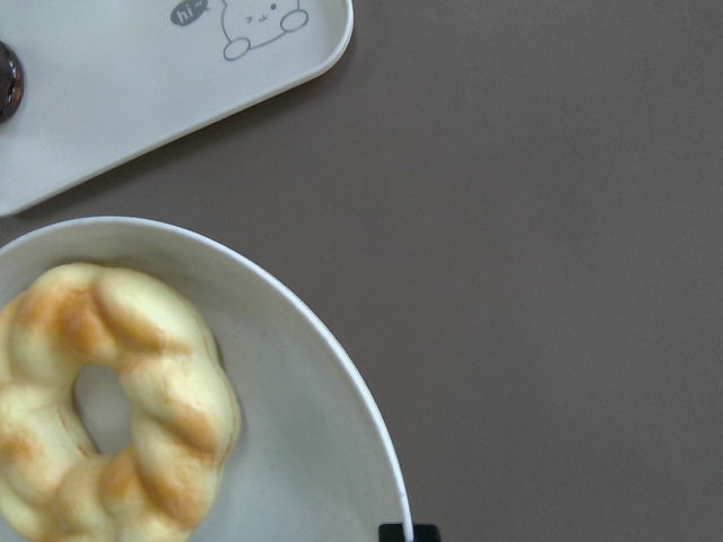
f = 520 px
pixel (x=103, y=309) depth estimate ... 180 mm.
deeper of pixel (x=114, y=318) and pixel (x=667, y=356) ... Pixel (x=667, y=356).
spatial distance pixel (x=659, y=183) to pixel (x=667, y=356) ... 89 mm.
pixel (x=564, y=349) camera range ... 280 mm.
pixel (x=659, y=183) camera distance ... 268 mm.
